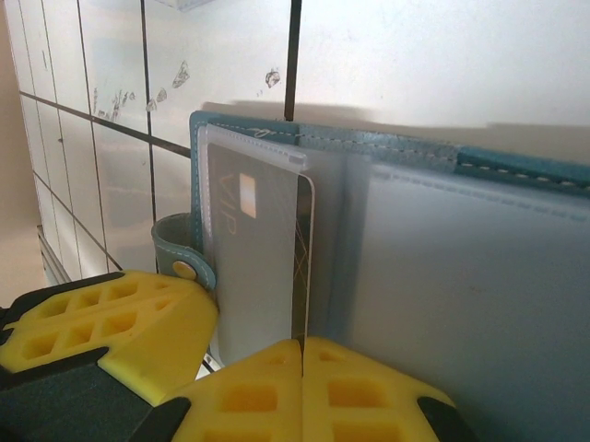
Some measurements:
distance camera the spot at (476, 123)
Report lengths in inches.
2.6 in
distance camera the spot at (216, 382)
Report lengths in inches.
2.7 in
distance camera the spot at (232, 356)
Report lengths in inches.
5.3 in
